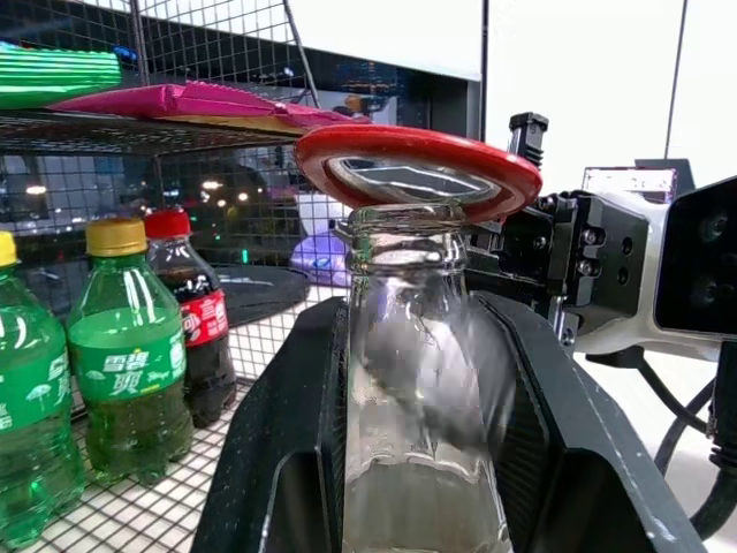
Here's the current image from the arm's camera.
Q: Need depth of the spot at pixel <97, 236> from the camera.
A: 0.251 m.
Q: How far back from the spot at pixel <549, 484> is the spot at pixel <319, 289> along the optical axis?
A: 0.674 m.
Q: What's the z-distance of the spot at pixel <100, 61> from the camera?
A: 0.155 m.
